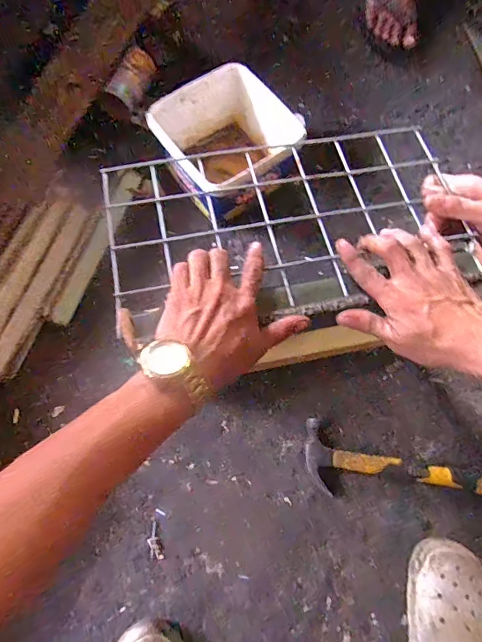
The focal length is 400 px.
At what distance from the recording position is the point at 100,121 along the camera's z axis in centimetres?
69.4

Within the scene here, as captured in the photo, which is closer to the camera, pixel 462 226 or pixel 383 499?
pixel 462 226

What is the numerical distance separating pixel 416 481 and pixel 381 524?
0.08m

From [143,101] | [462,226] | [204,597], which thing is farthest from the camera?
[143,101]

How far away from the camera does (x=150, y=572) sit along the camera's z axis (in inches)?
20.96

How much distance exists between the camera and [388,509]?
56.0cm

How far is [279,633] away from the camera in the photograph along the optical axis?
52.1cm

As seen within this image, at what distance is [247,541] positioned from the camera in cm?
55.5

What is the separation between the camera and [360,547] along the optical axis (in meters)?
0.55

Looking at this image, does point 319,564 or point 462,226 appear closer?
point 462,226

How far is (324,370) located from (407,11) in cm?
68.0

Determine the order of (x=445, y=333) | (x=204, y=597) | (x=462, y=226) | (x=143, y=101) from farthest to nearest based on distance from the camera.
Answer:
1. (x=143, y=101)
2. (x=204, y=597)
3. (x=462, y=226)
4. (x=445, y=333)

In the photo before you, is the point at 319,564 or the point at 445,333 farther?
the point at 319,564

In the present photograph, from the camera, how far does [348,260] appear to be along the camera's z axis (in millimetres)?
413

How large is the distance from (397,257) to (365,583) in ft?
1.43

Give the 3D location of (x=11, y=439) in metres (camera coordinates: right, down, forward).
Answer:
(-0.322, 0.166, 0.565)

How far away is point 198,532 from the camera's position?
1.818 ft

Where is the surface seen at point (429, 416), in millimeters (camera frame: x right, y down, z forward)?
(282, 143, 603)

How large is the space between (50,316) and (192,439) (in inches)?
11.26

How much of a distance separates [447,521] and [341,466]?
15.8 centimetres

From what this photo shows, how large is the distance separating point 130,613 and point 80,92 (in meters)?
0.78

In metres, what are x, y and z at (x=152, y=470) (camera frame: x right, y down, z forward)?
(-0.125, 0.212, 0.571)

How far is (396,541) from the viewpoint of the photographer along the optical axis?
54.7 cm
